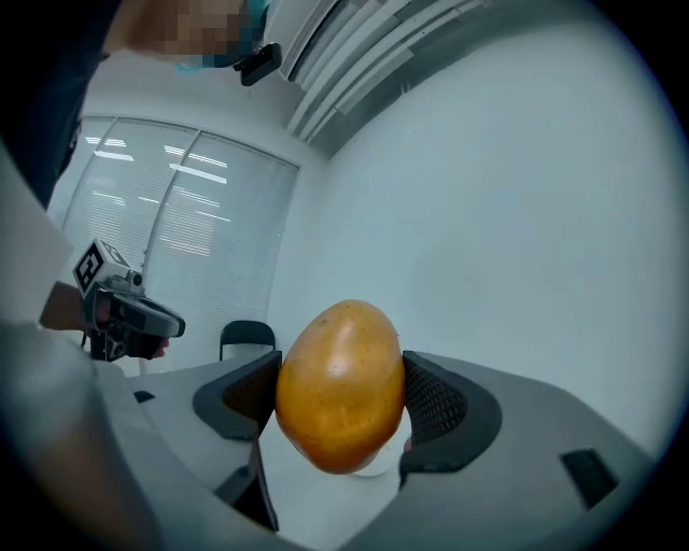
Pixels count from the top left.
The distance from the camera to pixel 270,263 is 1463 mm.
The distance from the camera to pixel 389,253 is 770 mm.
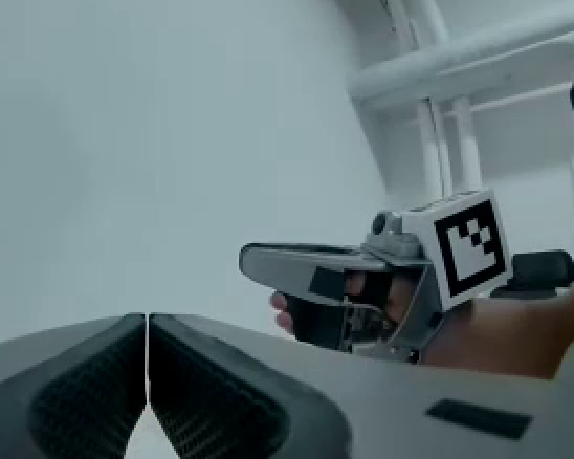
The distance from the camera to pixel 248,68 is 1005 mm.
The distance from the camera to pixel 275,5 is 1235 mm.
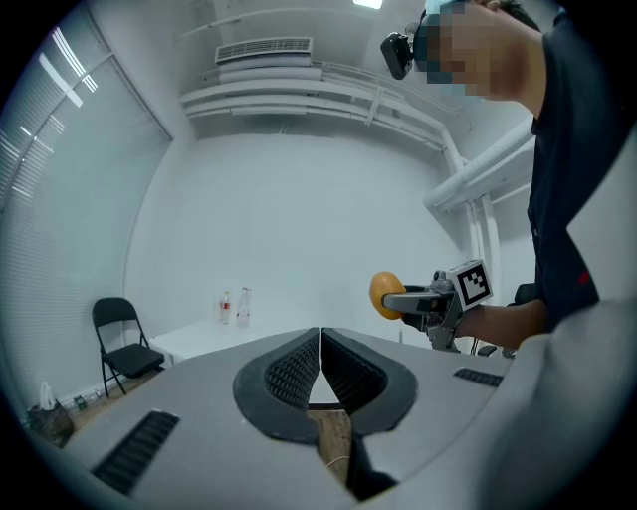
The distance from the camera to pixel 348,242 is 1315 mm.
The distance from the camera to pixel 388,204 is 1449 mm.
